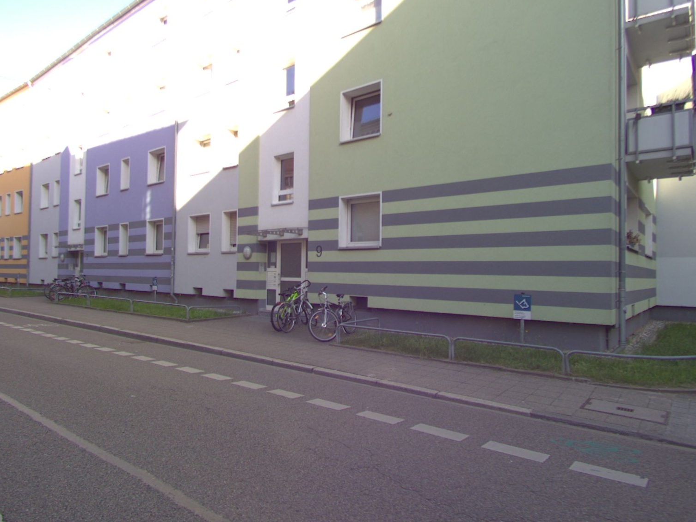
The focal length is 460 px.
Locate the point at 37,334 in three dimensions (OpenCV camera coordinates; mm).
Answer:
(-7581, 1757, 10608)

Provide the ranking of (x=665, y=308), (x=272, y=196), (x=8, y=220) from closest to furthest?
(x=272, y=196) → (x=665, y=308) → (x=8, y=220)

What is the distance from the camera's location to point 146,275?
17.7 m

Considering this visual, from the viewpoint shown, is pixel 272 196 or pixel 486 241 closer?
pixel 486 241

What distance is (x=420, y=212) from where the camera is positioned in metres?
10.7

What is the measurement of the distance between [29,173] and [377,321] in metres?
25.3

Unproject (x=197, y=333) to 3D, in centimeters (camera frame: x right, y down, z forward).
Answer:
(-367, 173, 1097)

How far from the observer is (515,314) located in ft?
31.0

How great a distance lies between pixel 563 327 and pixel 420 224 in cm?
353

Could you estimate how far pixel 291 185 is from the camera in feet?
50.3

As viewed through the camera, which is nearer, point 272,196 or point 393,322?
point 393,322

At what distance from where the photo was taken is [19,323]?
1297 cm

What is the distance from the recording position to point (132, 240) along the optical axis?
18.5 metres

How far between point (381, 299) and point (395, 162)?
319 centimetres

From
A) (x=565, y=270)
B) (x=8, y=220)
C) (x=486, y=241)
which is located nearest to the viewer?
(x=565, y=270)

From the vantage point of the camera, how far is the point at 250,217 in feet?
46.2

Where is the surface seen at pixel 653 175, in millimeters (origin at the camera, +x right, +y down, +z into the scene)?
(7145, -1956, 11598)

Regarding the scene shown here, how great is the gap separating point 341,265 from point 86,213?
51.2ft

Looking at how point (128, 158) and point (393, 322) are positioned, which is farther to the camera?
point (128, 158)

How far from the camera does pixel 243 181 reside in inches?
567

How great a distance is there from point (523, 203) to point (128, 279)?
51.0 ft

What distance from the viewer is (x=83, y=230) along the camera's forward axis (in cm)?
2142

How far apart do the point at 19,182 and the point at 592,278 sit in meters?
30.9
